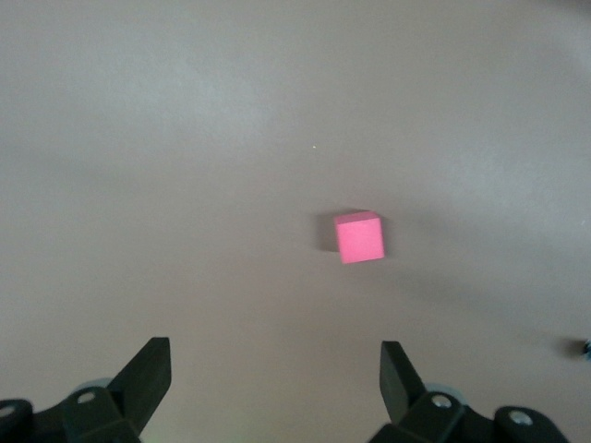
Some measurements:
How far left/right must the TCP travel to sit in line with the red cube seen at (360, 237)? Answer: 0.098 m right.
